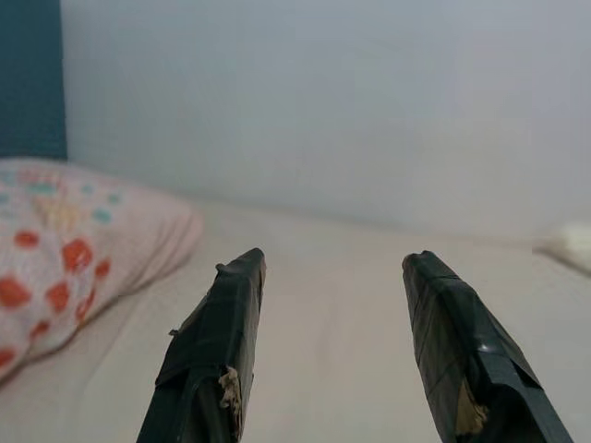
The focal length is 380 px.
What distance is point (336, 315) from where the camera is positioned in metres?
0.53

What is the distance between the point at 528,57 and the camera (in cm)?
88.2

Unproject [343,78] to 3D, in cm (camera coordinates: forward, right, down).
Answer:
(89.7, 10.9, -33.0)

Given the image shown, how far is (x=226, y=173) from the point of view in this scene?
0.95 meters

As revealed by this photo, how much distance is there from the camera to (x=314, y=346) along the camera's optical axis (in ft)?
1.50

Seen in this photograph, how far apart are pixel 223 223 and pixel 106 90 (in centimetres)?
45.8

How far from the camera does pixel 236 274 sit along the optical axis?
0.271ft

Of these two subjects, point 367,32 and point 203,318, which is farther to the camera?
point 367,32

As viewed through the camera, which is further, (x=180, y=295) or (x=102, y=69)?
(x=102, y=69)

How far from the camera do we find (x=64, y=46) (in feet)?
2.91

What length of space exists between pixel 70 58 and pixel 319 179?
664 millimetres

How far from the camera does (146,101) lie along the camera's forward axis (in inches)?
35.93

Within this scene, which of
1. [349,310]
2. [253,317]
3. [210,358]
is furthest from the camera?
[349,310]

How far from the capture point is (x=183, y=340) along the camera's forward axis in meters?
0.07

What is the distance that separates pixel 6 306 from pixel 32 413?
93mm

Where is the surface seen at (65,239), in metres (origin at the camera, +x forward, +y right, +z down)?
(0.401, -0.249, 0.024)

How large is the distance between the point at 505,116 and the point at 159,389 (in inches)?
40.97

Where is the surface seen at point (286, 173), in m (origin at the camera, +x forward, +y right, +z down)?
(0.952, -0.027, -0.111)

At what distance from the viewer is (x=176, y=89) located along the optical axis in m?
0.91

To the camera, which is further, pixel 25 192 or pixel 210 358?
pixel 25 192

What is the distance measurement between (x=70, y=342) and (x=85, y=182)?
222mm

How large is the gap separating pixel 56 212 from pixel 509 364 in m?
0.47

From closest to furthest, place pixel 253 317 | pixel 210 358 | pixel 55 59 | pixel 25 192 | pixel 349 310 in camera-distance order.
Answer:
pixel 210 358, pixel 253 317, pixel 25 192, pixel 349 310, pixel 55 59
